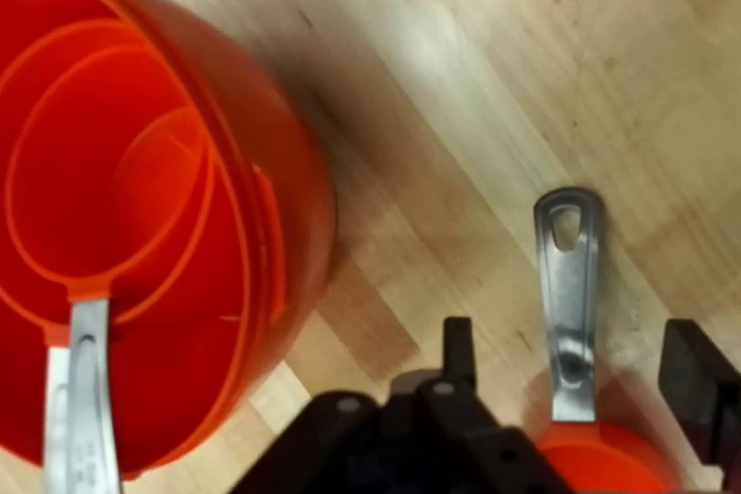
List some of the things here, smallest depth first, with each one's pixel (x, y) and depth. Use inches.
- orange measuring cup: [591, 454]; 7.1 in
- orange measuring cup: [104, 167]; 8.4 in

